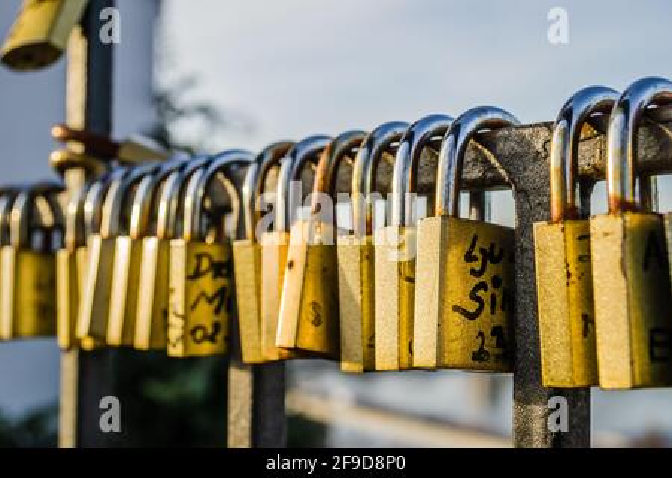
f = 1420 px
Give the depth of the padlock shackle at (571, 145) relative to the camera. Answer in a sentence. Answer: Looking through the camera, the padlock shackle at (571, 145) is about 34.5 cm away.
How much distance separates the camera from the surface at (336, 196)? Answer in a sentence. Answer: The distance from the camera to the surface at (336, 196) is 41.1 cm.
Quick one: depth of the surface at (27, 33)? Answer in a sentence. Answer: Along the camera's viewing axis, the surface at (27, 33) is 46.4 cm out.
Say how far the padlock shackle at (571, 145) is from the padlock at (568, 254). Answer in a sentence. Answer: The Euclidean distance from the padlock shackle at (571, 145) to the padlock at (568, 254) measures 3.0 cm.
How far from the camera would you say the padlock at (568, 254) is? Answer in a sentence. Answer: From the viewpoint of this photo, the padlock at (568, 254) is 33.0 cm away.
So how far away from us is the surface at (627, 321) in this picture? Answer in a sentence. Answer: The surface at (627, 321) is at a depth of 31.4 cm.
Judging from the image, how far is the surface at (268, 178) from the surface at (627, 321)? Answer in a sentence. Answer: The straight-line distance between the surface at (268, 178) and the surface at (627, 321) is 15.8 cm.
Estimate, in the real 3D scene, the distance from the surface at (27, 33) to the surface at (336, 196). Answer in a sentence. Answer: The distance of the surface at (27, 33) from the surface at (336, 196) is about 12.6 cm.
